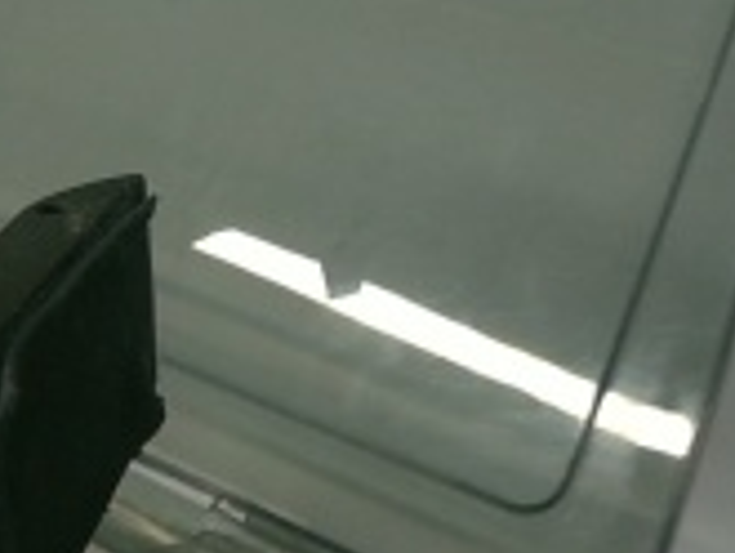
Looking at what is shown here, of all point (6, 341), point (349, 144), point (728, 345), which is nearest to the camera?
point (6, 341)

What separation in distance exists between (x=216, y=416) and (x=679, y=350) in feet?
0.238

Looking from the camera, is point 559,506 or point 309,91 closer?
point 559,506

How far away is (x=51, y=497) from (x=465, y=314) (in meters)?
0.082

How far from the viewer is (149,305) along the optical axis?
9.5cm

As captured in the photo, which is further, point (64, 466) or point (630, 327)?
point (630, 327)

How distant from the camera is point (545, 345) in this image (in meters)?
0.142

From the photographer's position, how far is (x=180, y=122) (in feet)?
0.568

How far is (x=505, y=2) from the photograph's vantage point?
155 mm

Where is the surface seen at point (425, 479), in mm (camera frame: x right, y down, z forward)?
(9, 29, 145)

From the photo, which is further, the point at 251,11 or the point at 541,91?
the point at 251,11

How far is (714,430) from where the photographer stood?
132 millimetres

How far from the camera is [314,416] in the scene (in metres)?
0.153

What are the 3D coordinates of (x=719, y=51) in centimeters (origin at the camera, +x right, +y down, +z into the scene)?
(5.4, -3.4, 14.2)

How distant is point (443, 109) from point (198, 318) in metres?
0.053

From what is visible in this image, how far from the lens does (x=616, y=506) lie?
0.135 m

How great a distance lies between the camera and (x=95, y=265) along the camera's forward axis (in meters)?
0.082

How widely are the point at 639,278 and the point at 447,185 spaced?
0.109 feet

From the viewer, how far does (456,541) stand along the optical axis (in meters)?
0.142

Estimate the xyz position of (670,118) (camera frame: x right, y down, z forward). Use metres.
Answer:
(0.046, -0.024, 0.142)

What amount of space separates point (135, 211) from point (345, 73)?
0.078m

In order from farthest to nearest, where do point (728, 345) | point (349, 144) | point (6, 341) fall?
point (349, 144) > point (728, 345) > point (6, 341)

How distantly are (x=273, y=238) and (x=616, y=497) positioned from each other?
0.221 feet
